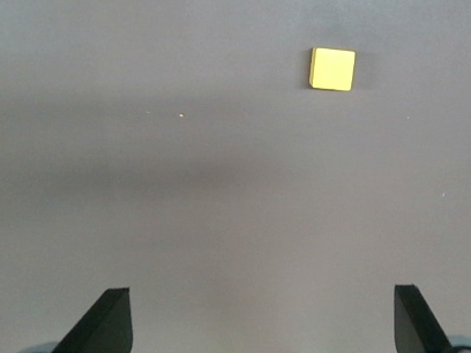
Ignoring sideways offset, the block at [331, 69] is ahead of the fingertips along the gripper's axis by 41.3 centimeters.
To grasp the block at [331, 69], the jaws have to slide right.
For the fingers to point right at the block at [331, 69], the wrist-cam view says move up.
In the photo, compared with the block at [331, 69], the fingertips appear lower.
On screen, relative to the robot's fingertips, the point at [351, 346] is lower.
